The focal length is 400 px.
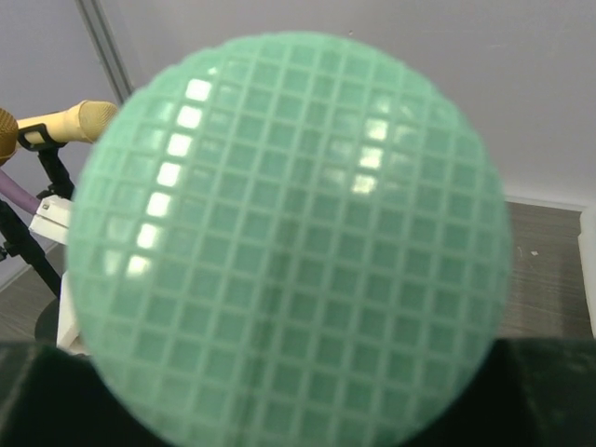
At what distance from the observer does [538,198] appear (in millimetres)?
599

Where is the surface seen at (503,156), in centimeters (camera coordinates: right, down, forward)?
(30.8, -10.0, 60.2)

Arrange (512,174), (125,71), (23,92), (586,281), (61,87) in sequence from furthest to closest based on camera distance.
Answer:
(125,71) > (61,87) > (23,92) > (512,174) > (586,281)

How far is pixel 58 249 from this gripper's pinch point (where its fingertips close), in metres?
0.642

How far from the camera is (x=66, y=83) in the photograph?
28.29 inches

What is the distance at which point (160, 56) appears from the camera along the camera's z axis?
0.750 meters

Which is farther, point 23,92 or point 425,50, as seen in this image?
point 23,92

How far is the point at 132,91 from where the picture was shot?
32.61 inches

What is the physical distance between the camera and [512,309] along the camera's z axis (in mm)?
459

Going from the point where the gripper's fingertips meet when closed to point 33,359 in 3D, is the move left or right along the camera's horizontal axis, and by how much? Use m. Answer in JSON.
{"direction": "left", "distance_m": 0.019}

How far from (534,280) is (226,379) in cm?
54.2

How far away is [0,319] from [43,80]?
1.304 ft

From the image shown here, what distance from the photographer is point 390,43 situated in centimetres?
56.9

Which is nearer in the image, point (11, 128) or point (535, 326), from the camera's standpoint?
point (11, 128)

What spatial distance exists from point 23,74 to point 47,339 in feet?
1.431

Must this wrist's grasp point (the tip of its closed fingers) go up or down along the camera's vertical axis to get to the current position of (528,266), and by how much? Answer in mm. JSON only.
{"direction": "down", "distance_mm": 35}

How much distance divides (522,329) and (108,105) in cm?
52.3

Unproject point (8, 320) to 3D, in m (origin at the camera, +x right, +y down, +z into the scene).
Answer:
(-0.400, 0.135, 0.551)

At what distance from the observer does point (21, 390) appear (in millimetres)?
31

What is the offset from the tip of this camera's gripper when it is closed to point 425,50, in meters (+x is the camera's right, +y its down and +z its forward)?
(0.179, -0.259, 0.408)

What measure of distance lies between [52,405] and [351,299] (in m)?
0.028

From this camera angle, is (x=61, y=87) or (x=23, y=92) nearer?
(x=23, y=92)

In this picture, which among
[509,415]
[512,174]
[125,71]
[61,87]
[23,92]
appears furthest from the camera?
[125,71]

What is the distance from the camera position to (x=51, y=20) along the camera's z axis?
0.675 m

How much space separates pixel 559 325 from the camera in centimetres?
43.6

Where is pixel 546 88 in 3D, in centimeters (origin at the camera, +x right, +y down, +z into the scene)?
(32.6, -17.8, 52.5)

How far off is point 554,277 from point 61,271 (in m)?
0.689
